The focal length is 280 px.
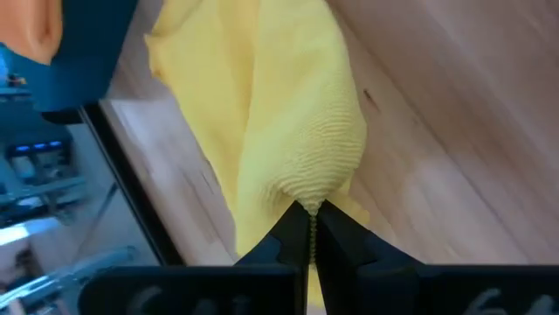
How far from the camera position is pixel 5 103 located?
2583 mm

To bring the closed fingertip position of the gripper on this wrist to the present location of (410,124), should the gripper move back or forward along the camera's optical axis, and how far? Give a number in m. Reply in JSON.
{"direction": "forward", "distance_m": 0.051}

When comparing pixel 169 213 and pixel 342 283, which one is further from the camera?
pixel 169 213

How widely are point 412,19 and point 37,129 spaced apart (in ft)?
11.29

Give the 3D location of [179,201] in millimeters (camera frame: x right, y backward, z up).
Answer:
(-119, -327, -47)

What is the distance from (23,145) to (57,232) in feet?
5.94

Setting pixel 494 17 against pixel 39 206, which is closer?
pixel 494 17

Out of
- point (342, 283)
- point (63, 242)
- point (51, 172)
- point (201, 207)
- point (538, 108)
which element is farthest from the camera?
point (63, 242)

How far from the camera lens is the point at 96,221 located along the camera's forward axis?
2.84 meters

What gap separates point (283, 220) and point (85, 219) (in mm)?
3695

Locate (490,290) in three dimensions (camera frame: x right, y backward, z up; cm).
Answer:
(2.6, -3.5, -1.6)

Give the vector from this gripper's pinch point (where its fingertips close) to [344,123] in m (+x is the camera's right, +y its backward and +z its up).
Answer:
(0.014, -0.002, 0.034)

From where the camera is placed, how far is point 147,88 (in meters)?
0.31

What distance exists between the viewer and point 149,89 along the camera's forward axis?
0.31m

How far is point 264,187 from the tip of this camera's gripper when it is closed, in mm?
21

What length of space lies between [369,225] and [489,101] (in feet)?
0.33

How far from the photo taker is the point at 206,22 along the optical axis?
223mm

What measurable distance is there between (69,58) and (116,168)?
0.466 ft

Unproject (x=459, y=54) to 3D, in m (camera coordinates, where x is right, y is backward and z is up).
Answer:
(0.088, -0.139, 0.052)

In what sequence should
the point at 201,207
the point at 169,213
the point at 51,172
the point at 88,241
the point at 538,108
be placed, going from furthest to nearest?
1. the point at 88,241
2. the point at 51,172
3. the point at 169,213
4. the point at 201,207
5. the point at 538,108

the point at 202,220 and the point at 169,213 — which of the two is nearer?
the point at 202,220

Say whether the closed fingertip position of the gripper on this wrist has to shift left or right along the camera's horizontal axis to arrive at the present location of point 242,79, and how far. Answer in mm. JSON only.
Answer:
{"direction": "left", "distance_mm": 41}

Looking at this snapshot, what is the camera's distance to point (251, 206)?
133 millimetres

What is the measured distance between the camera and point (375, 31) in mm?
159

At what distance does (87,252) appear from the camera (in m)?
3.24

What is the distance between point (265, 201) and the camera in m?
0.12

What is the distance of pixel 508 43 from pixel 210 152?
8.50 inches
